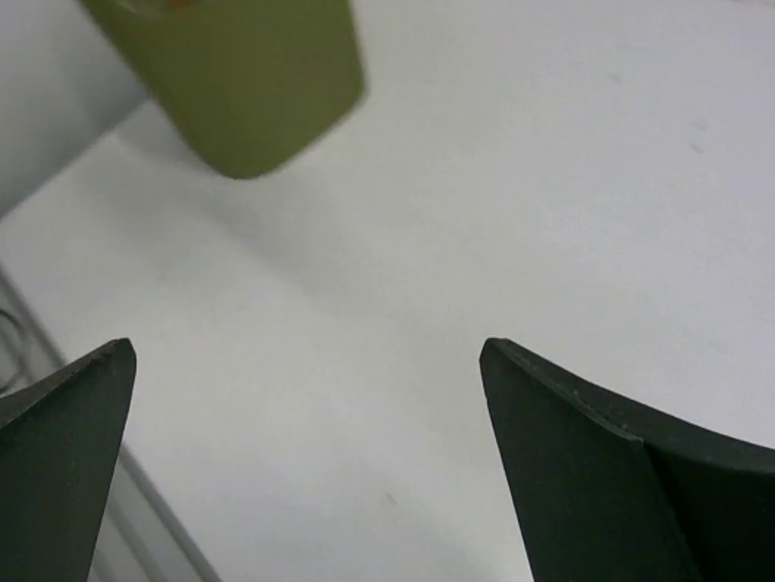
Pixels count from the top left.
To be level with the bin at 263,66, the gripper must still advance 38.4 cm.
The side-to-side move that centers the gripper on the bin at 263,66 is 3.9 cm left.
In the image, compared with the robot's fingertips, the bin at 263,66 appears higher.
